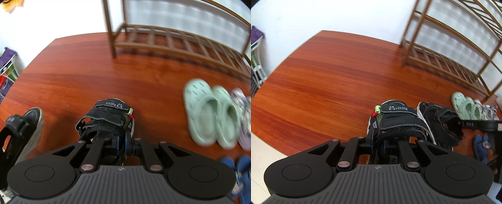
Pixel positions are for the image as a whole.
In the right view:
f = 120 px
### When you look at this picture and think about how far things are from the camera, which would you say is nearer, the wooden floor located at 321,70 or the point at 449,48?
the wooden floor located at 321,70

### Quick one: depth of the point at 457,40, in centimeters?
53.8 cm

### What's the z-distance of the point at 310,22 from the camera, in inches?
21.3 in

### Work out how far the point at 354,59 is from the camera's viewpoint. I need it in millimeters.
453 mm

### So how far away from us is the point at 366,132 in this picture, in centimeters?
28.3 cm

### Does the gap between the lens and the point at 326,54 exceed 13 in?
yep

